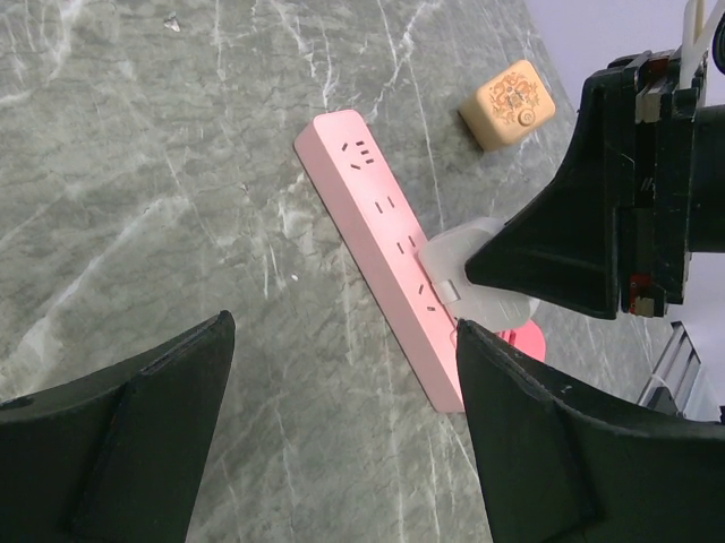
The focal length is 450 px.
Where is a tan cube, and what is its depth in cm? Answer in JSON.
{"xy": [512, 104], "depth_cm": 37.6}
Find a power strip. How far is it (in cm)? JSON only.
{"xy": [338, 152], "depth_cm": 26.2}
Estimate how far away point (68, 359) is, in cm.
17.1
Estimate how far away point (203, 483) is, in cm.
18.8
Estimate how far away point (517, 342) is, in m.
0.34
